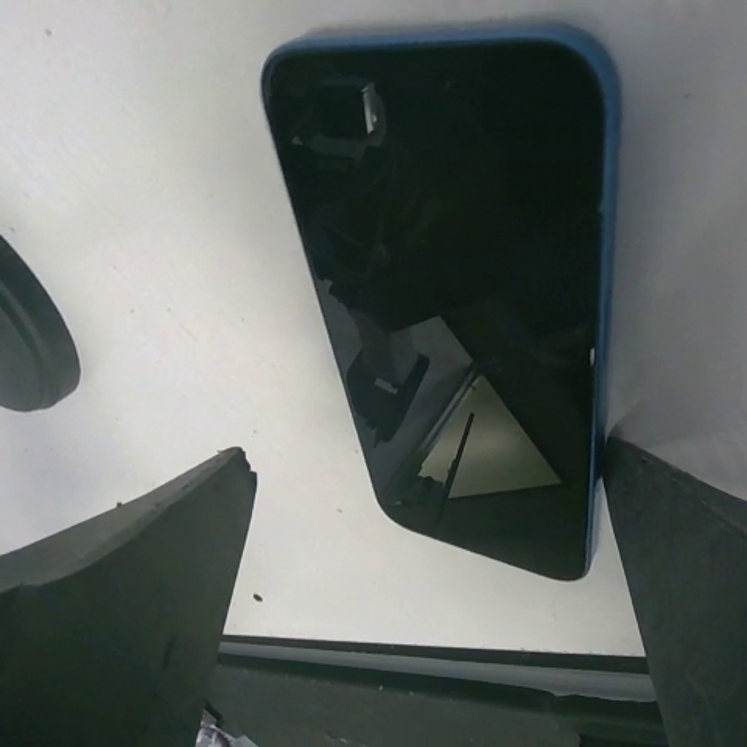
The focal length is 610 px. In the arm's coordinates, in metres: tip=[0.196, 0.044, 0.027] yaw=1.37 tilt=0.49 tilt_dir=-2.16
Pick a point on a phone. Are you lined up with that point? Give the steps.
Phone: pixel (456, 312)
Going straight down, the gripper lands at: (450, 422)
Error right in the picture ≈ 0.002 m
Error up in the picture ≈ 0.035 m
Picture right, in the arm's axes = (cos(yaw), sin(yaw)) = (cos(1.37), sin(1.37)) = (0.199, 0.980)
Picture up, in the arm's axes = (-sin(yaw), cos(yaw)) = (-0.980, 0.199)
Move = error right × picture right + error up × picture up = 0.002 × (0.199, 0.980) + 0.035 × (-0.980, 0.199) = (-0.034, 0.009) m
Goal = tip + move = (0.196, 0.044) + (-0.034, 0.009) = (0.162, 0.053) m
Length of the move = √((-0.034)² + 0.009²) = 0.035 m
Lined up (within 0.02 m)? 0.035 ≥ 0.02, so no
